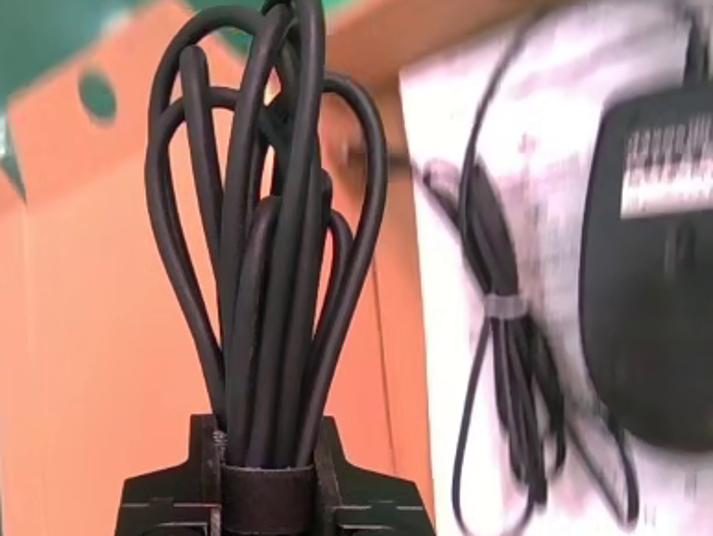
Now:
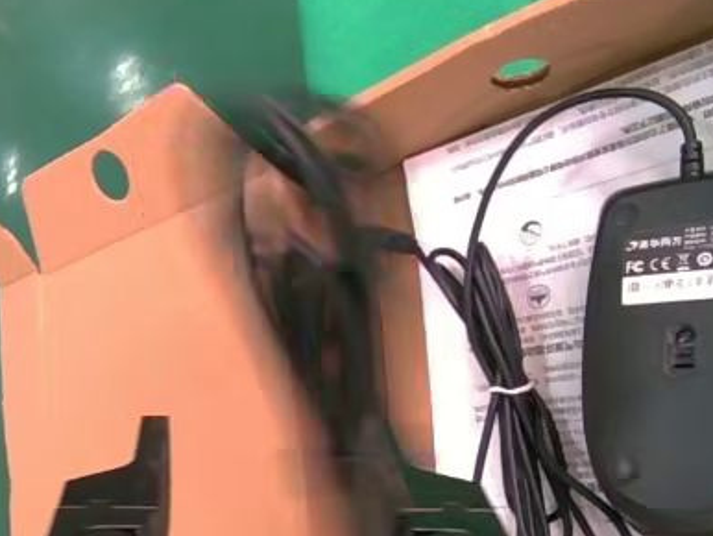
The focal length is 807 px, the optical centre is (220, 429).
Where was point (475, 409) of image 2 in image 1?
[469, 327]
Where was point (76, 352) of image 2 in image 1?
[64, 286]
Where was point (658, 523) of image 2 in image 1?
[656, 434]
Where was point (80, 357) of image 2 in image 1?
[68, 292]
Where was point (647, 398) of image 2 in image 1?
[645, 309]
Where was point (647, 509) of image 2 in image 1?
[645, 421]
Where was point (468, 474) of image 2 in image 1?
[457, 402]
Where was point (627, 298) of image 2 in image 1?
[625, 210]
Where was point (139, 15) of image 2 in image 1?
out of view
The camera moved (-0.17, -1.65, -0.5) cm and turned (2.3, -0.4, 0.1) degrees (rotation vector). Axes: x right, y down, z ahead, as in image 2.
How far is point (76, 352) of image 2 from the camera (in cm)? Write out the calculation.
In image 1: (64, 286)
Lens distortion: small
With the camera's turn undone = (64, 286) rotated by (-2.3, 0.4, -0.1) degrees = (71, 320)
Parallax in y = 320 - 352 = -32 px
Pixels from centre = 320 - 429 = -109 px
Depth = (focal length × move down - pixels from centre × move ahead) / parallax = (807 × (-1.65) - (-109) × (-0.5)) / (-32) = (-1331.55 - 54.5) / (-32) = -1386.05 / (-32) = 43.3 cm
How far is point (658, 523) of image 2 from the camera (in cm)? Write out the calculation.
In image 1: (656, 434)
Lens distortion: small
With the camera's turn undone = (656, 434) rotated by (-2.3, 0.4, -0.1) degrees = (664, 466)
Parallax in y = 466 - 523 = -57 px
Pixels from centre = 466 - 429 = 37 px
Depth = (focal length × move down - pixels from centre × move ahead) / parallax = (807 × (-1.65) - 37 × (-0.5)) / (-57) = (-1331.55 - (-18.5)) / (-57) = -1313.05 / (-57) = 23.0 cm
